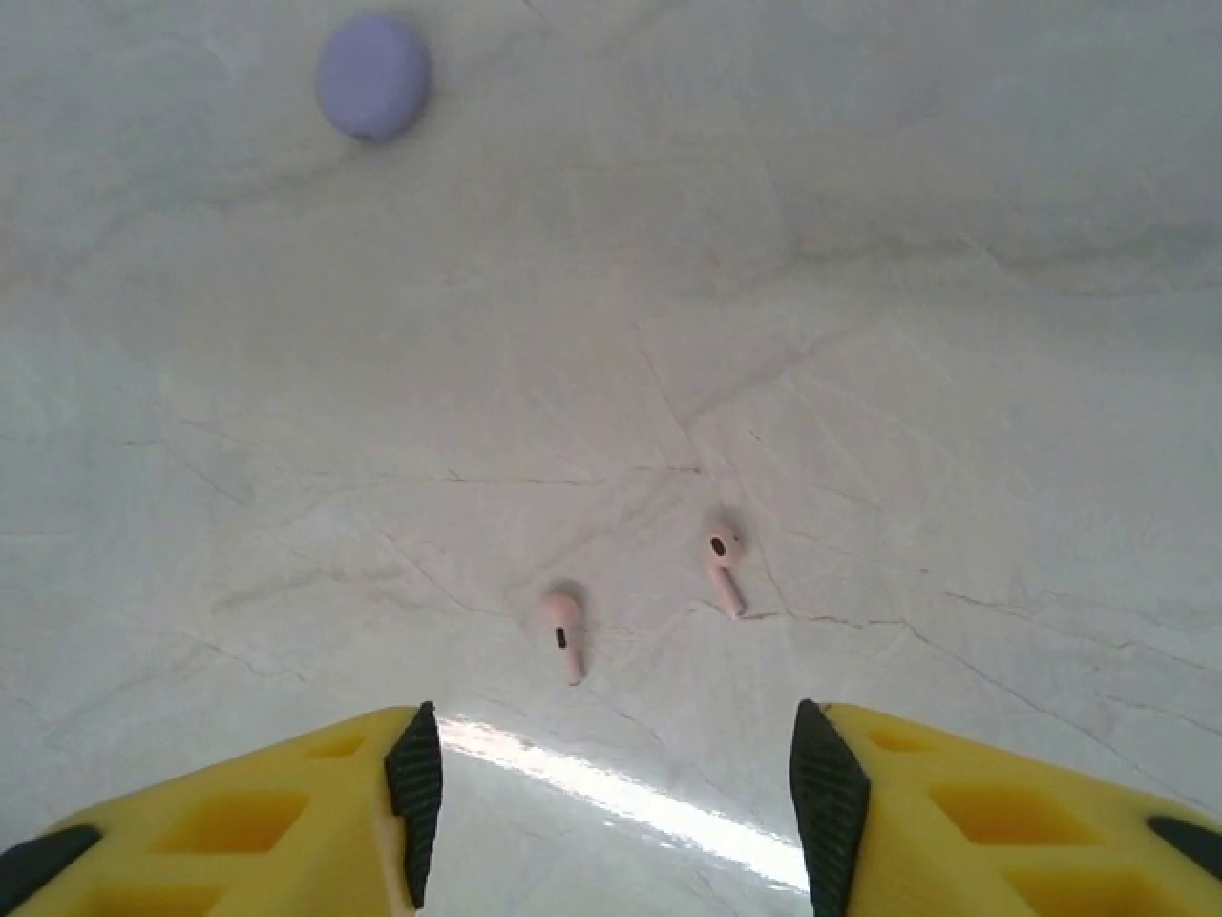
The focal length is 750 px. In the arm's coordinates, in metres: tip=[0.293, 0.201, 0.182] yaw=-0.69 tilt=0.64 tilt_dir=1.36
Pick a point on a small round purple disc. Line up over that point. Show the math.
Small round purple disc: pixel (371, 75)
Going straight down, the gripper lands at: (778, 613)
Offset right in the picture ≈ -0.149 m
Offset up in the picture ≈ 0.212 m
Picture right, in the arm's axes = (cos(yaw), sin(yaw)) = (cos(-0.69), sin(-0.69)) = (0.771, -0.637)
Picture up, in the arm's axes = (-sin(yaw), cos(yaw)) = (0.637, 0.771)
Move = offset right × picture right + offset up × picture up = -0.149 × (0.771, -0.637) + 0.212 × (0.637, 0.771) = (0.020, 0.258) m
Goal = tip + move = (0.293, 0.201) + (0.020, 0.258) = (0.313, 0.459) m
Length of the move = √(0.020² + 0.258²) = 0.259 m
Lined up before the move (within 0.02 m)? 0.259 ≥ 0.02, so no
